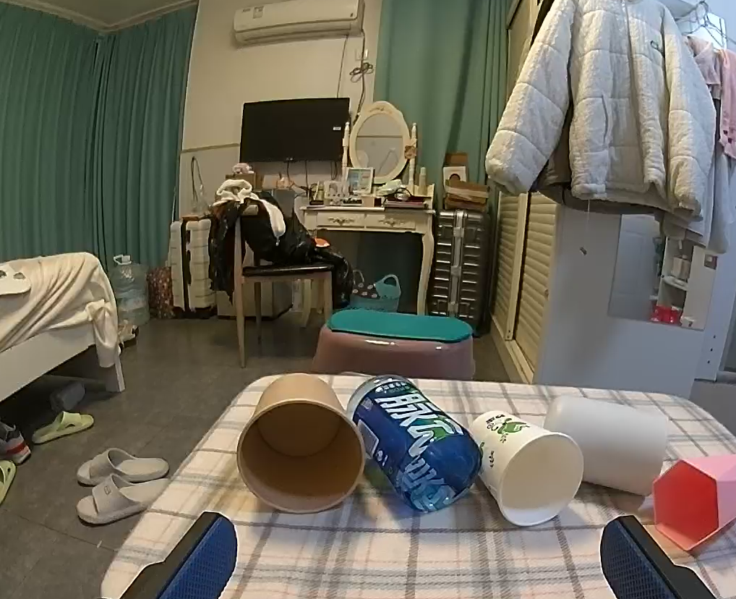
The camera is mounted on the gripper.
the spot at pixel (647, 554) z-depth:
70 millimetres
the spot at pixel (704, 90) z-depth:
927 millimetres
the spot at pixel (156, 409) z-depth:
1527 millimetres
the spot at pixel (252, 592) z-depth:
209 millimetres
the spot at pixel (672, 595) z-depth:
56 millimetres
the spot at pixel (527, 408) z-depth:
456 millimetres
